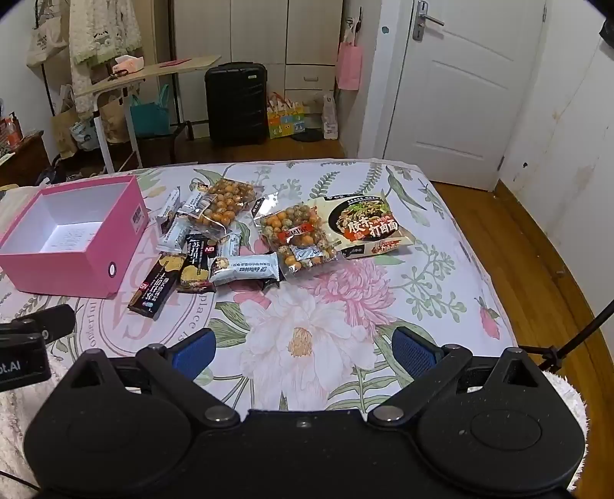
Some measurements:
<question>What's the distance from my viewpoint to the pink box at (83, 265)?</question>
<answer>32.2 centimeters</answer>
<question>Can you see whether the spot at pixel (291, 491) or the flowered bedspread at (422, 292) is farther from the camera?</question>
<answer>the flowered bedspread at (422, 292)</answer>
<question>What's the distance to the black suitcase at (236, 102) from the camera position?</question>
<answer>145.1 centimeters</answer>
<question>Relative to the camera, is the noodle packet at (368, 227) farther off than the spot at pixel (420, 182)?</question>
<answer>no</answer>
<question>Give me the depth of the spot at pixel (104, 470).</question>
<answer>3.3 centimeters</answer>
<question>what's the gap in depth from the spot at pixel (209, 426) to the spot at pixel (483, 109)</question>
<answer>110.2 centimeters</answer>
